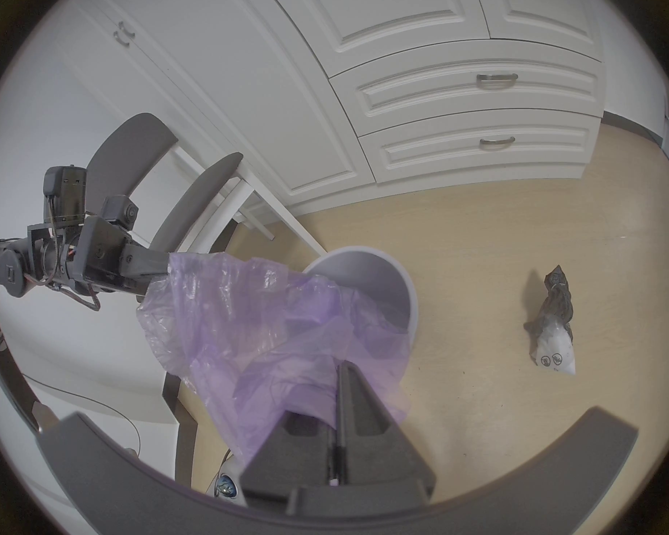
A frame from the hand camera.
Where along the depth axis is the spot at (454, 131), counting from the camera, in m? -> about 0.388 m
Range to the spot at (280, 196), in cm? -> about 75.9 cm
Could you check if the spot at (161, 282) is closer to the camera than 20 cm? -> yes
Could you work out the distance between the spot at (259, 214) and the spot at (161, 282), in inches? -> about 34.1 in
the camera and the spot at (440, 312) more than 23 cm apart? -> yes
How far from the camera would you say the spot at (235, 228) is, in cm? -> about 117.1 cm
